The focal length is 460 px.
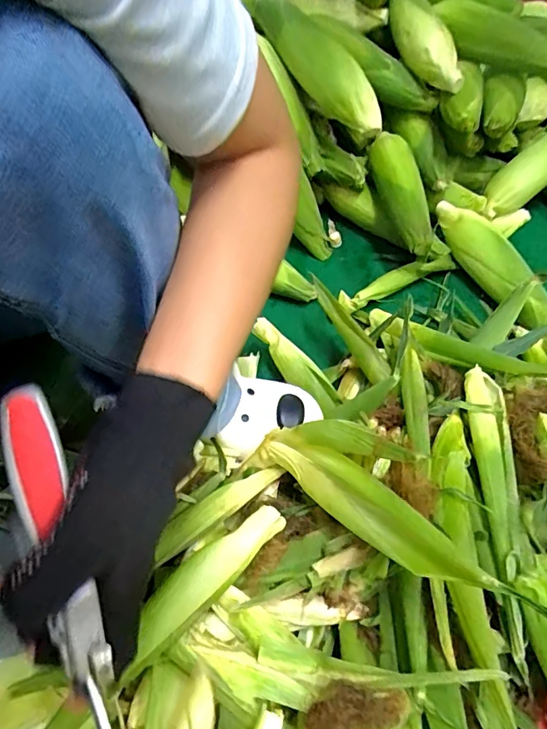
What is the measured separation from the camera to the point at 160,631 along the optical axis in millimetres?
332

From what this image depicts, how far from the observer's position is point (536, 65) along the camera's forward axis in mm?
628

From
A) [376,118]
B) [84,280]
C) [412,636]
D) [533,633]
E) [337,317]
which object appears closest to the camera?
[84,280]

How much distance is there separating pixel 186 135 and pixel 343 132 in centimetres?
56.5

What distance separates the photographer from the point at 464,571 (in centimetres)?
30.4

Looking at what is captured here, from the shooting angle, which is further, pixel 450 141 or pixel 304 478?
pixel 450 141

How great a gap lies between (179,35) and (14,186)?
0.10 metres

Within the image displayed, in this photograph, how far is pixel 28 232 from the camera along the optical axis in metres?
0.21

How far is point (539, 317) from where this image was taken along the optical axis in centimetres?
59.0

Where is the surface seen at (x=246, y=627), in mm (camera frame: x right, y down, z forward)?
(-22, 210, 370)

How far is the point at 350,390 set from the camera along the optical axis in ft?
1.87

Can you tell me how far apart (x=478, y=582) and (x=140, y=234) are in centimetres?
29.5

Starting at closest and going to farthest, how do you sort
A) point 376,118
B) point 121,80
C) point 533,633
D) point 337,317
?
point 121,80 → point 533,633 → point 337,317 → point 376,118

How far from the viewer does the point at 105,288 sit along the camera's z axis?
259mm

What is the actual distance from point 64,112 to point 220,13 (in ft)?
0.31

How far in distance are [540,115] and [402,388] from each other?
551 mm

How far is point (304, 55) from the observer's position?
1.967 ft

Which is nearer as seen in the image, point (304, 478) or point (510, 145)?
point (304, 478)

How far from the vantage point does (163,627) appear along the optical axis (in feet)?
1.09

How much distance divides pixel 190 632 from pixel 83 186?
324 millimetres

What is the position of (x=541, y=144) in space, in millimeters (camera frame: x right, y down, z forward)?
(399, -329, 680)

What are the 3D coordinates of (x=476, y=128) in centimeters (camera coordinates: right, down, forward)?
(26.9, -31.2, 60.1)

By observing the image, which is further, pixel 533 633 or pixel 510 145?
pixel 510 145
